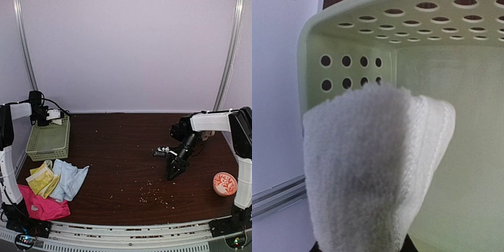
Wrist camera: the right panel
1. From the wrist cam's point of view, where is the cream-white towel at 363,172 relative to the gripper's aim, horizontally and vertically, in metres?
0.001 metres to the left and 0.052 metres up, then it's aligned.
